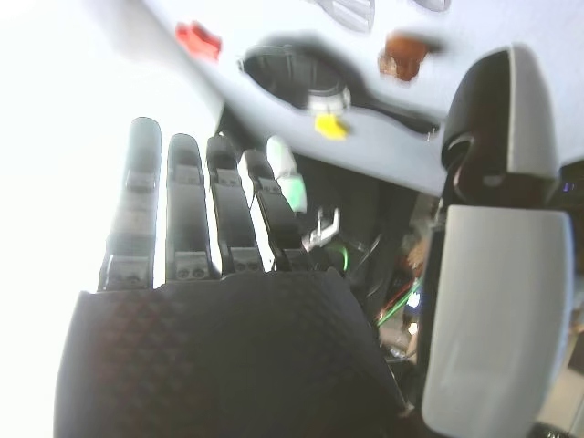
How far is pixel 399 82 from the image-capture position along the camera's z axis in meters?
0.35
